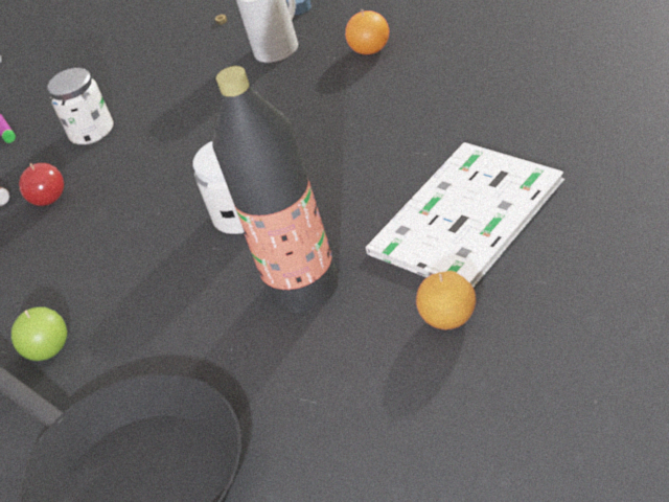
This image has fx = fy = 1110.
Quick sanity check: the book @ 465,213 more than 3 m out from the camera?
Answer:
no
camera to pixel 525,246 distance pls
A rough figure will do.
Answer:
approximately 1.3 m
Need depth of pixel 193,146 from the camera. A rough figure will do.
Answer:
approximately 1.6 m
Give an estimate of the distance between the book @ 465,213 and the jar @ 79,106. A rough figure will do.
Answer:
approximately 0.6 m
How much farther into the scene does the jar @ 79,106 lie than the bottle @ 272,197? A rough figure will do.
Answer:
approximately 0.4 m
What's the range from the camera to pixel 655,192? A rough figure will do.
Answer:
approximately 1.3 m
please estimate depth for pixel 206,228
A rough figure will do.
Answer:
approximately 1.5 m
